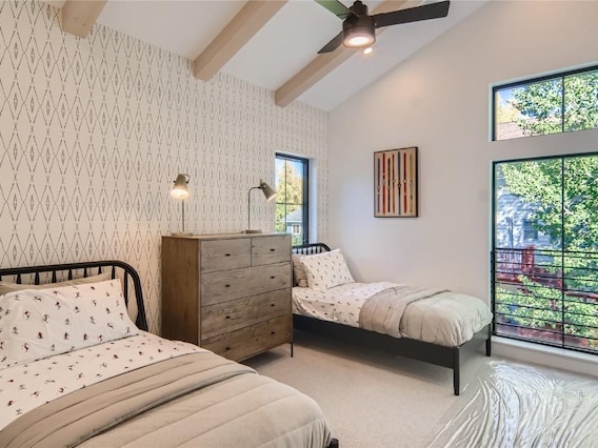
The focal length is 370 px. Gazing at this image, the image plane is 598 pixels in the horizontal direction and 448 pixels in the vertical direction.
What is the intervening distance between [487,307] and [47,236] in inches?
155

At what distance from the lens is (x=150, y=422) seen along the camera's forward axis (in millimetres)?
1475

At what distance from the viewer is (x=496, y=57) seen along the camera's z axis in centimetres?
378

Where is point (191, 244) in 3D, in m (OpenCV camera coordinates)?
(-0.86, 0.17, 2.97)

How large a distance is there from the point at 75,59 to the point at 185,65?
1.00 m

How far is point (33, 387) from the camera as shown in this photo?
5.76 ft

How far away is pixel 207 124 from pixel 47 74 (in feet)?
4.53

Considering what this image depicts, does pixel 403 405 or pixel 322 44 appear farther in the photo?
pixel 322 44

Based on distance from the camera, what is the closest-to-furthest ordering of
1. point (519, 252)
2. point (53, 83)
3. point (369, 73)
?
1. point (53, 83)
2. point (519, 252)
3. point (369, 73)

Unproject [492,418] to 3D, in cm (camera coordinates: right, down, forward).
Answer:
(134, 134, 252)

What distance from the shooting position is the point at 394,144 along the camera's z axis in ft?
15.0

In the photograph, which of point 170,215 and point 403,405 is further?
point 170,215

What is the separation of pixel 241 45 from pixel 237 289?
2.14m

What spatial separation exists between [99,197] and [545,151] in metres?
4.02

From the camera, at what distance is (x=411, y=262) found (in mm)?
4434

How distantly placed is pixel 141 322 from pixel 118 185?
3.69 feet

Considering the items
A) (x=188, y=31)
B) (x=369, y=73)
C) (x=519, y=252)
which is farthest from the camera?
(x=369, y=73)

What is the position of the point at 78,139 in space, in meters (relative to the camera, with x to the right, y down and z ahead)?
(-1.67, -0.64, 2.81)

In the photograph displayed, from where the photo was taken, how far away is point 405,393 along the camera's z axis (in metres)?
2.92

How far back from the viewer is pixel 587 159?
3377 mm

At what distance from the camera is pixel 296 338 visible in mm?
4349

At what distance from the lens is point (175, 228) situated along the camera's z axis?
3.45m

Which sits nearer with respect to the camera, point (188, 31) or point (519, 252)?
point (188, 31)
